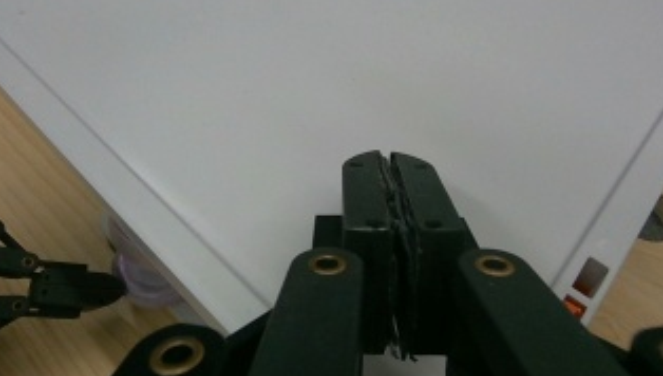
Not the pixel distance, the real one: how far is the point at (205, 72) from the point at (609, 277)? Round it. Don't use digits.
Twelve centimetres
Is the separation between the point at (543, 265) and the camera under 4.4 centimetres? Write 1 for yes and 0 for no.
0
does the camera sit more than 36 centimetres from the point at (36, 3)
Write 1 for yes and 0 for no.
0
Could you estimate how far the point at (205, 72) is from the camera? Round it. Don't use digits.
Fourteen centimetres
When you look at this picture and think about how far things are from the camera, which would you say is nearer, the point at (321, 374) or the point at (11, 30)?
The point at (321, 374)
